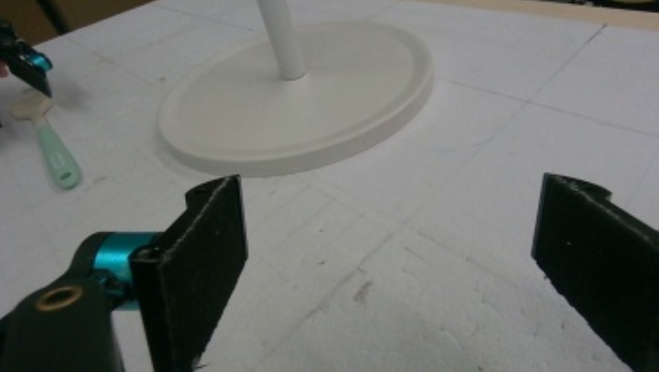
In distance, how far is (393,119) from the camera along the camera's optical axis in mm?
233

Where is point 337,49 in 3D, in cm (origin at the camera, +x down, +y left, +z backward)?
(-11.2, -0.7, -31.9)

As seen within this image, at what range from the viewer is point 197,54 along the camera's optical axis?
1.318 ft

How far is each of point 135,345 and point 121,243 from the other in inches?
4.26

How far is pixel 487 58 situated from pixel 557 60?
0.155 feet

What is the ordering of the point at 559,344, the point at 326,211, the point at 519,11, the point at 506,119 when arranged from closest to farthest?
the point at 559,344, the point at 326,211, the point at 506,119, the point at 519,11

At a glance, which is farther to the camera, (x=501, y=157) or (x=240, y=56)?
(x=240, y=56)

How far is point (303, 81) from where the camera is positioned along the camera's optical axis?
0.287 m

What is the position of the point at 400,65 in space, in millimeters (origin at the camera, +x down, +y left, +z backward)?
(-87, -51, -278)

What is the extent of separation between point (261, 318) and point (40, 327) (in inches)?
4.39

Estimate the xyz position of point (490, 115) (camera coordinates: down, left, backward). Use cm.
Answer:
(-4.2, -9.7, -23.1)

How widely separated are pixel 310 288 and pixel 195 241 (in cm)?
9.8

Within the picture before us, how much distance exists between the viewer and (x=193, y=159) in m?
0.243

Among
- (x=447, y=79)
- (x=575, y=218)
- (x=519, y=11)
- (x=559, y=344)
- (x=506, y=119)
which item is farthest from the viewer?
(x=519, y=11)

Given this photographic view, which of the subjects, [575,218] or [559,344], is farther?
[559,344]

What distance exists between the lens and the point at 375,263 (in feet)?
0.557

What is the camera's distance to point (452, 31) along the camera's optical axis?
0.329m

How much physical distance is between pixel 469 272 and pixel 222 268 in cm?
10.7

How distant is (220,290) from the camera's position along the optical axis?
0.087 meters

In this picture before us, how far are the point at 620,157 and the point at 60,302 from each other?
226mm

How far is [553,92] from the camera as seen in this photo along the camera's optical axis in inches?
9.33

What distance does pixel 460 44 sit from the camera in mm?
309

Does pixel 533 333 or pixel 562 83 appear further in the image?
pixel 562 83
